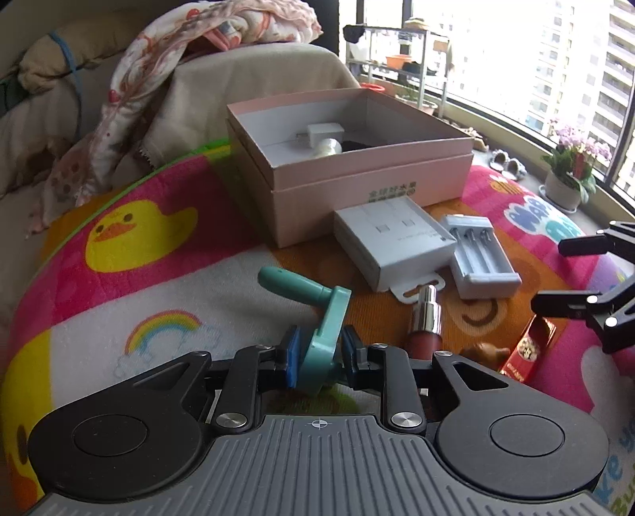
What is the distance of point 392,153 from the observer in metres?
0.208

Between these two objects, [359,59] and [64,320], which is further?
[359,59]

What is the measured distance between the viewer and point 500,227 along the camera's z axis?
24.2 cm

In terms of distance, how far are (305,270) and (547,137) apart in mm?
2116

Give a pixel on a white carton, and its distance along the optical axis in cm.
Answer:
(393, 242), 19.1 cm

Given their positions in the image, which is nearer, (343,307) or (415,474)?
(415,474)

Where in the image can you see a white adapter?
(324,133)

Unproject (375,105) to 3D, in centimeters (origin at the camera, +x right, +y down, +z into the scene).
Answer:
(7.5, -20.5, 34.6)

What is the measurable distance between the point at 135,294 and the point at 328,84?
397mm

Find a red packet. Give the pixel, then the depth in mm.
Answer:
(528, 349), 142 mm

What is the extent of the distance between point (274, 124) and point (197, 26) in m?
0.197

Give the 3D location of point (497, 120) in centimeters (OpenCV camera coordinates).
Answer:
(128.4, -100.6, 165.9)

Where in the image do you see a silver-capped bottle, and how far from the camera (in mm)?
(425, 322), 154 mm

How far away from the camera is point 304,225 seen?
0.216 m

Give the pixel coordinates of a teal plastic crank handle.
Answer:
(324, 330)

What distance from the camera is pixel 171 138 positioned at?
0.327m

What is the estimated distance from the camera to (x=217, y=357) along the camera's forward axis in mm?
158

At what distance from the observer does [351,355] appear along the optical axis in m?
0.105

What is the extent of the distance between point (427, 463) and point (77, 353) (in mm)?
211

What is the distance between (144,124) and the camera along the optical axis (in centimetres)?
35.6

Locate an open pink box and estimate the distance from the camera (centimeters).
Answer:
(357, 159), 19.9 centimeters

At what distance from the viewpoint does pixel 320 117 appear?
355mm
